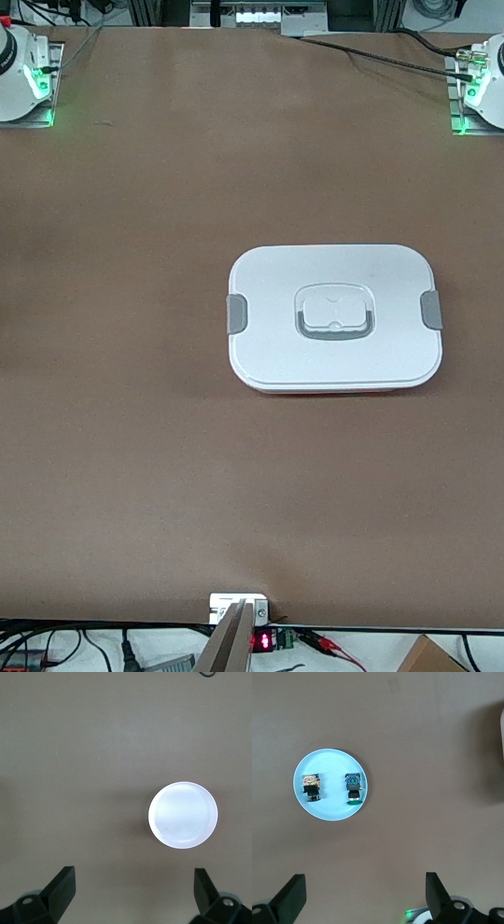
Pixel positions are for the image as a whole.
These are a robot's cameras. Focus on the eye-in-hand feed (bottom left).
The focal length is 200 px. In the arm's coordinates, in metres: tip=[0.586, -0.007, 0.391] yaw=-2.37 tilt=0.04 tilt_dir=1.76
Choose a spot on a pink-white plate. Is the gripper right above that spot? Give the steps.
Pink-white plate: at (183, 815)
Spot straight below the gripper: (147, 799)
Error right in the image ≈ 0.097 m
Error up in the image ≈ -0.045 m
Image right, in the arm's axes = (cos(yaw), sin(yaw)) = (cos(-2.37), sin(-2.37)) = (-0.717, -0.697)
Image up, in the arm's axes = (-sin(yaw), cos(yaw)) = (0.697, -0.717)
Move = error right × image right + error up × image up = 0.097 × (-0.717, -0.697) + (-0.045) × (0.697, -0.717) = (-0.101, -0.035) m
Target = tip + move = (0.586, -0.007) + (-0.101, -0.035) = (0.485, -0.042) m
Length of the move = √((-0.101)² + (-0.035)²) = 0.107 m
Lined up (within 0.02 m)? 0.107 ≥ 0.02, so no
